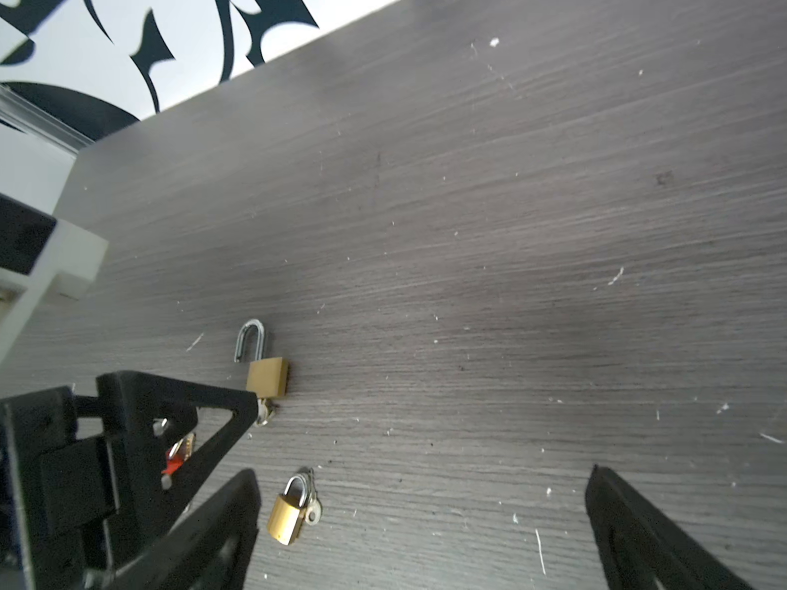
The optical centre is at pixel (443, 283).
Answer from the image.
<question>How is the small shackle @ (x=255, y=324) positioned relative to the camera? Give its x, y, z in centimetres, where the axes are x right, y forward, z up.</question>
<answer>[-14.3, 28.3, -2.4]</answer>
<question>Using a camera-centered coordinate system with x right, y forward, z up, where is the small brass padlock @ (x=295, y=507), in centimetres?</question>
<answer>[-8.1, 21.1, -12.6]</answer>
